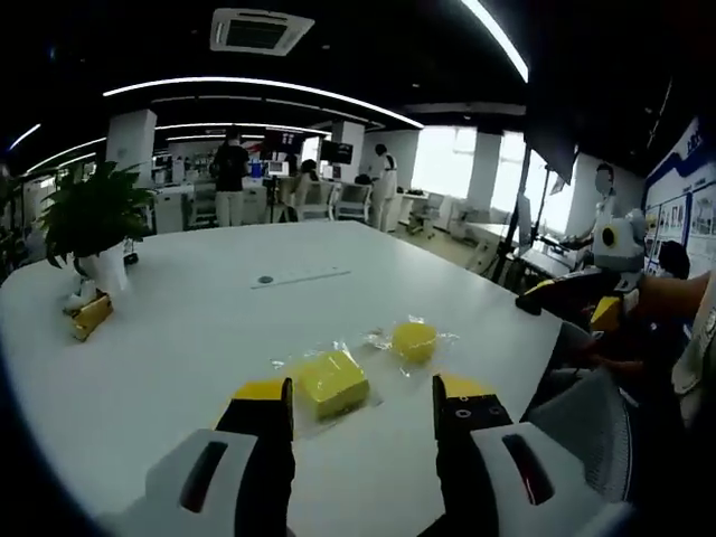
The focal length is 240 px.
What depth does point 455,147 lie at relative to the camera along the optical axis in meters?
4.690

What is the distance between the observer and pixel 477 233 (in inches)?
85.18

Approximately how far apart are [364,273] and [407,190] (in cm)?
470.3

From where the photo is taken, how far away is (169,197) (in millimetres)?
2087

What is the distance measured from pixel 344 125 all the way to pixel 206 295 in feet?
22.505

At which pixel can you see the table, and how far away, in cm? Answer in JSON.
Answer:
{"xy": [201, 336], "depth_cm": 34.1}

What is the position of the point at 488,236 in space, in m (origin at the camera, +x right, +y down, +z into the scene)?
(1.210, -0.310, 2.043)

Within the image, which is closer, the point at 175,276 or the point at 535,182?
the point at 175,276

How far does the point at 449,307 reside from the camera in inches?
22.65

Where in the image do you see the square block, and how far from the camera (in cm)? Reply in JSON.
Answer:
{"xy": [329, 380], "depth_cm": 27.5}

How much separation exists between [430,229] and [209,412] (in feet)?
15.788

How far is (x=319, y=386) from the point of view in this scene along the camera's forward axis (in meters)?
0.264

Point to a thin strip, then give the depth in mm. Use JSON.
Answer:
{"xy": [300, 281], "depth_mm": 599}

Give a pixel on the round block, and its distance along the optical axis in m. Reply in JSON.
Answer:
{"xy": [415, 339], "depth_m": 0.386}

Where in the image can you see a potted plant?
(92, 218)

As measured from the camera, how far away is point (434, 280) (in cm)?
72.8

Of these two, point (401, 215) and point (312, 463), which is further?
point (401, 215)

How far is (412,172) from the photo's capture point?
18.513 feet

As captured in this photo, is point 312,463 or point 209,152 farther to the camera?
point 209,152

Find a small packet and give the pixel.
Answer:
[90,314]

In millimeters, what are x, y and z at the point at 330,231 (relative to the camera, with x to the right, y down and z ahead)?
(-154, -180, 1114)

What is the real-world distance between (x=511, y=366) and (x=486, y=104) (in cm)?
459.5

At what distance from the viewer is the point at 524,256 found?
2.556 ft
